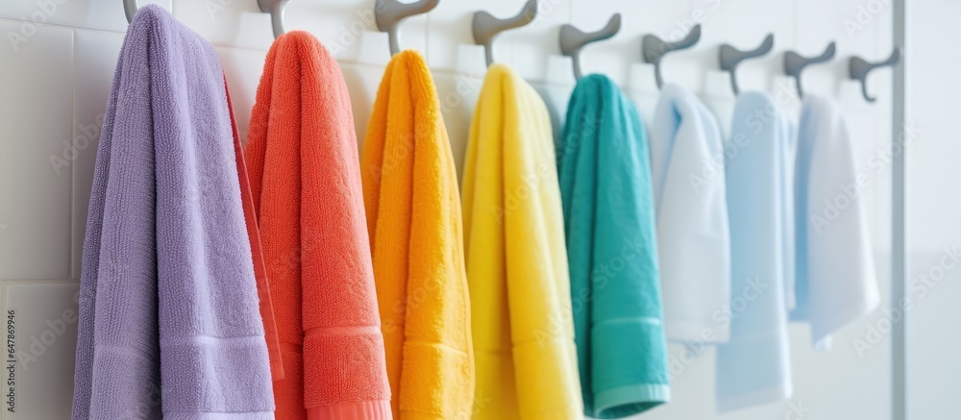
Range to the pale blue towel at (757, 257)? 1.582 m.
